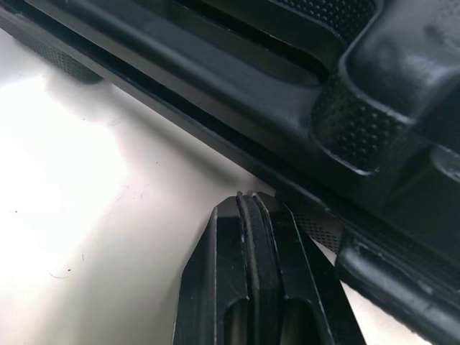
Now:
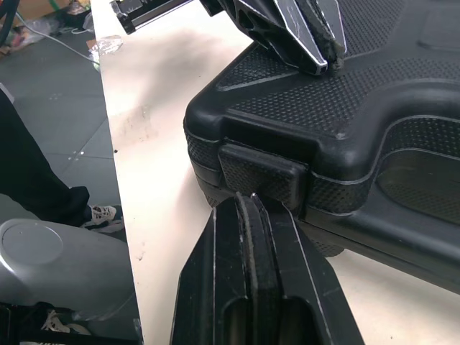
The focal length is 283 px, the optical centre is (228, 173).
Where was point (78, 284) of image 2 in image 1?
out of view
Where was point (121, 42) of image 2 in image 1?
out of view
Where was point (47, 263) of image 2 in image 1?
out of view
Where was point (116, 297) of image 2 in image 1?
out of view
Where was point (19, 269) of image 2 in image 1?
out of view
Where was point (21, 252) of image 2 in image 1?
out of view
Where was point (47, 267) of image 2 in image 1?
out of view
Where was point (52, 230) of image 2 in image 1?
out of view
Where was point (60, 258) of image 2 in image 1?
out of view
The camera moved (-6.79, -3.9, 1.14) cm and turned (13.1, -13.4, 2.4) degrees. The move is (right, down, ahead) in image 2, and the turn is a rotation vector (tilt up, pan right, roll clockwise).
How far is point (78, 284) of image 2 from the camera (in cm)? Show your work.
In image 1: out of view, so can't triangulate
Estimated depth ≈ 29.8 cm
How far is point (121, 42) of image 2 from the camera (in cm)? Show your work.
In image 1: out of view, so can't triangulate
Estimated depth ≈ 31.4 cm
